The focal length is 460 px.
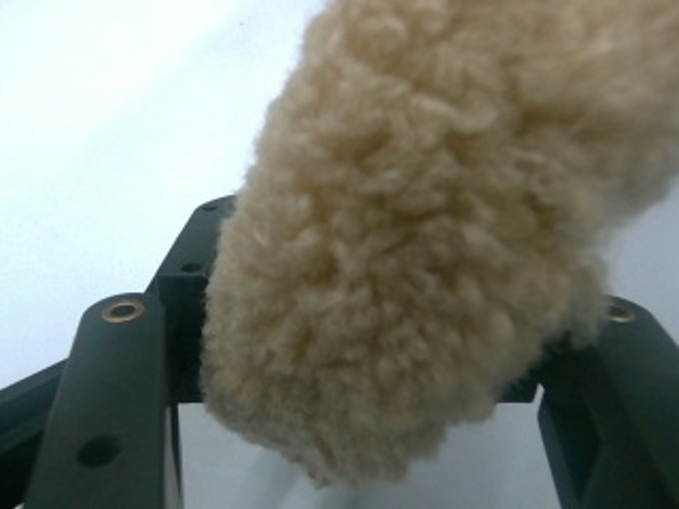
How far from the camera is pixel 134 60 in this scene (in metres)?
0.228

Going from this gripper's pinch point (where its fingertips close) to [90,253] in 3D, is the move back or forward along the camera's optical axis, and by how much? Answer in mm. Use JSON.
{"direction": "forward", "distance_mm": 50}

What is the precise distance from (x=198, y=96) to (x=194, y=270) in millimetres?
148

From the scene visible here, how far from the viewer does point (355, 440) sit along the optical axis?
75 millimetres

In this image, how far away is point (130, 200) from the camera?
17.2 cm

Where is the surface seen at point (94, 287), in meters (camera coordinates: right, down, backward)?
(-0.083, 0.011, -0.150)

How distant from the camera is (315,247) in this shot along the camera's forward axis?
6.5 cm

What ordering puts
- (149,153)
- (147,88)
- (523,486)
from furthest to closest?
(147,88) → (149,153) → (523,486)

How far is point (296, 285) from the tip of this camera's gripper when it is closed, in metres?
0.042

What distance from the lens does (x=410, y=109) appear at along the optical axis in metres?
0.061

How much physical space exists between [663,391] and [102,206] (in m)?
0.175

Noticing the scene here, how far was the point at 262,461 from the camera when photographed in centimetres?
11.8

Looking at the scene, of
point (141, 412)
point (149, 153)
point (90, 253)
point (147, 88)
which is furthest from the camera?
point (147, 88)

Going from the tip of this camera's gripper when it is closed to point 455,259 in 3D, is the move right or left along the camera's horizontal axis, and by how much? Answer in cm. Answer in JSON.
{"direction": "right", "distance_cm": 1.8}

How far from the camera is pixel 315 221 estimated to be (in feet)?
0.212

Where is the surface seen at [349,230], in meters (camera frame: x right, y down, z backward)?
(0.001, -0.003, -0.064)

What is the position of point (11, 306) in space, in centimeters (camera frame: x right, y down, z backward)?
(-11.0, 1.7, -14.6)

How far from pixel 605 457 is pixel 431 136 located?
4.8cm

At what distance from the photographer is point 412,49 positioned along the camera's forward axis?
0.062m

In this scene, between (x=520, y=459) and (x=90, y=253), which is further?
(x=90, y=253)

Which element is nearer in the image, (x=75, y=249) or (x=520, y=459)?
(x=520, y=459)

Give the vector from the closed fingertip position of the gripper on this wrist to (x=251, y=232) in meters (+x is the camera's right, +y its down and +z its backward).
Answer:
(-0.011, 0.001, 0.041)

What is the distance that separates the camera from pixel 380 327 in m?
0.067

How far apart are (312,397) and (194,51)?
0.702ft

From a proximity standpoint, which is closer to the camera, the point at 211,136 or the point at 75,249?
the point at 75,249

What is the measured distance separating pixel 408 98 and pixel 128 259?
12.8cm

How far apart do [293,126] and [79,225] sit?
0.137 metres
